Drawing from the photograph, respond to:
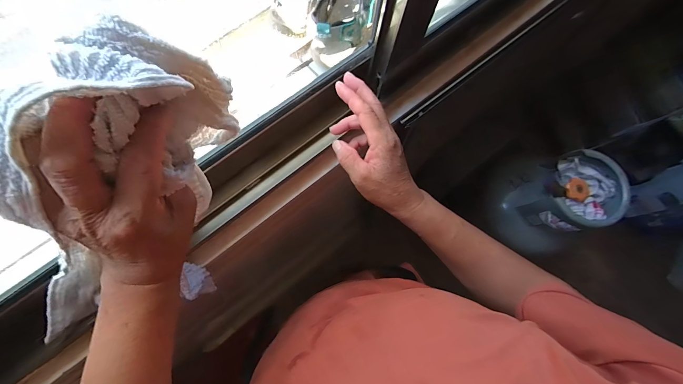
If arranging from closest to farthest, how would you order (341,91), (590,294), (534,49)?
(341,91)
(534,49)
(590,294)

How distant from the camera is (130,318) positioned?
0.220 metres

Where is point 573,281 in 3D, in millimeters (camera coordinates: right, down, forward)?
(1072, 415, 1411)

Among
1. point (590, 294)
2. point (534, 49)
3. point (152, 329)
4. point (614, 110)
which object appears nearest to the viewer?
point (152, 329)

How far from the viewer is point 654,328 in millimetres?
1417

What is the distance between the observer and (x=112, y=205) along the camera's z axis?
17.0 centimetres

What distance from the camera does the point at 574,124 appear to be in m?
1.214

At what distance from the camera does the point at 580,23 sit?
3.193 ft

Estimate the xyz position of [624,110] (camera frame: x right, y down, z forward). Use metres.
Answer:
(0.887, -0.254, 0.955)

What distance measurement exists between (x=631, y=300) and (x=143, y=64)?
6.573 ft

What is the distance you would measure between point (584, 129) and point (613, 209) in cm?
59.1

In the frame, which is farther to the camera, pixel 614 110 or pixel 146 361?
pixel 614 110

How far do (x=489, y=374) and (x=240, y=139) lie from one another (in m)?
0.305

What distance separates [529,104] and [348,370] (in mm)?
1555

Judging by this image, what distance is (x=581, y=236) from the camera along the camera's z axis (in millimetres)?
1309

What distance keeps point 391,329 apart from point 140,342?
18.8 centimetres

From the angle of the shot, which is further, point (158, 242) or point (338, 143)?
point (338, 143)

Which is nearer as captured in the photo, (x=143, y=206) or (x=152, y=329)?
(x=143, y=206)

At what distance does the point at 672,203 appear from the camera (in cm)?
124.1

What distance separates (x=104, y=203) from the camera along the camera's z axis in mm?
168

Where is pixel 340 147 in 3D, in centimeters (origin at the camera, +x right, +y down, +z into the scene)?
(-0.1, -4.8, 33.2)

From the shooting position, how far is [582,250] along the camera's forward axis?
4.383ft

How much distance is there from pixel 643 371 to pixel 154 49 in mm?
323
